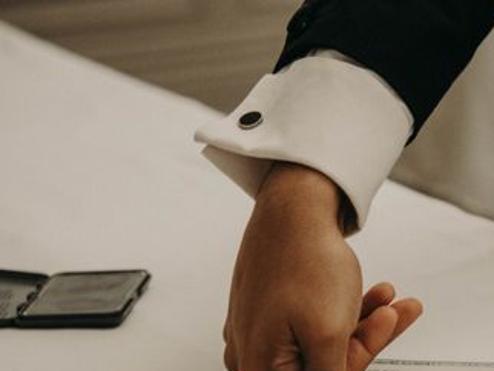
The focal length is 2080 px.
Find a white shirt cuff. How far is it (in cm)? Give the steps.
Pixel: (315, 128)
Edge pixels: (195, 135), (411, 121)
Size in the image = sqrt((411 - 195)**2 + (135 - 121)**2) = 216 px
Real size ~ 11.3 cm
Distance = focal length * real size / size in the image = 2080 * 11.3 / 216 = 108.8 cm
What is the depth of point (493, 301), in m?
1.089
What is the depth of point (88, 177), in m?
1.318
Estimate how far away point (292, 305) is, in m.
0.951
